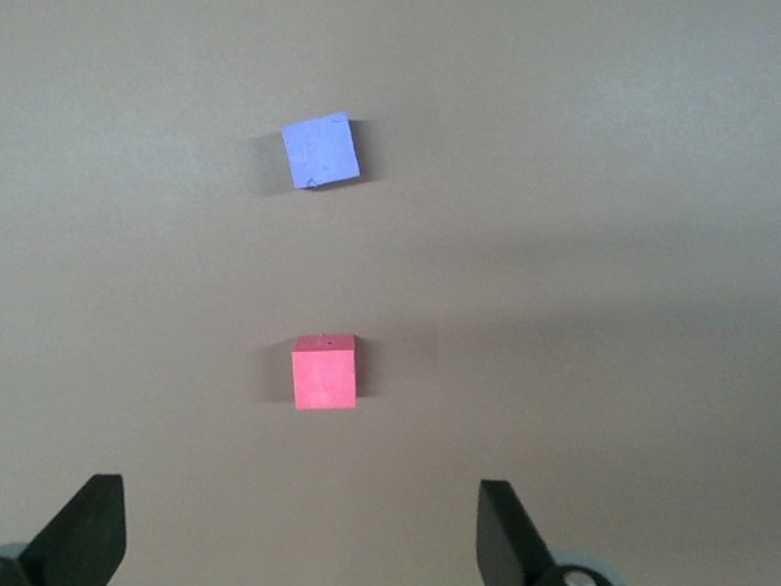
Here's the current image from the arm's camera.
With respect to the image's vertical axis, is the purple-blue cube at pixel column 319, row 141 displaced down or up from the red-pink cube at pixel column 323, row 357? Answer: up
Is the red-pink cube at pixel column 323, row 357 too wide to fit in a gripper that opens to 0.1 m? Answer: nope
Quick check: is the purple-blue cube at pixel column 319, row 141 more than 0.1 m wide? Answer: nope
